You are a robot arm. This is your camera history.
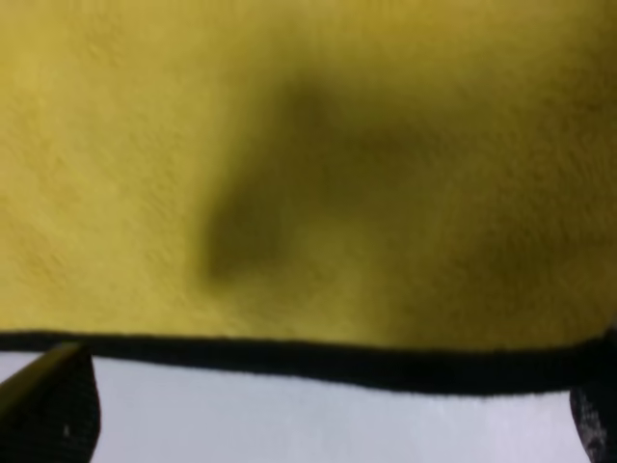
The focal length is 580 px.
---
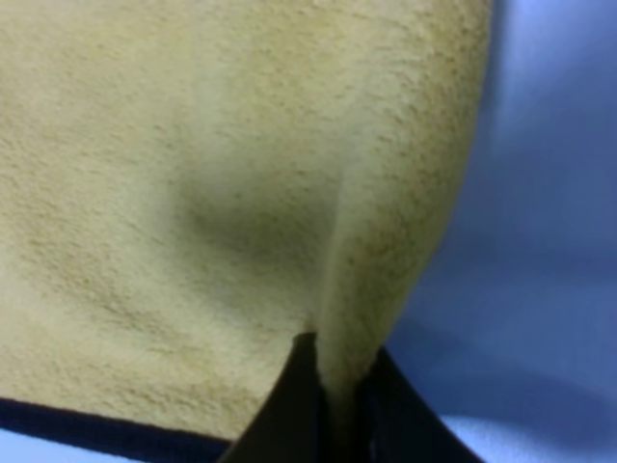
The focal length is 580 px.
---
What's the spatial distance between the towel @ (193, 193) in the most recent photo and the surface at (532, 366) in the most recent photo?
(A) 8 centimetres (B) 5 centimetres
A
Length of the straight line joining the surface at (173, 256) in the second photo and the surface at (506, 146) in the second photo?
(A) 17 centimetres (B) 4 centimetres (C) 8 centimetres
C
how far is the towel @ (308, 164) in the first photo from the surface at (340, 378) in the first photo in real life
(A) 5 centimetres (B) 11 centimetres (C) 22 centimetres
A
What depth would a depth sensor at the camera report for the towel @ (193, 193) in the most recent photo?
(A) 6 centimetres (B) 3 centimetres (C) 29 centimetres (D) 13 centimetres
D
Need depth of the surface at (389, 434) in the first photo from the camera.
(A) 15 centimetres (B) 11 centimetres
A
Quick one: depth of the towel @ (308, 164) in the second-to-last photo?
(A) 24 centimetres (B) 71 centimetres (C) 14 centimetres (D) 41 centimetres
C
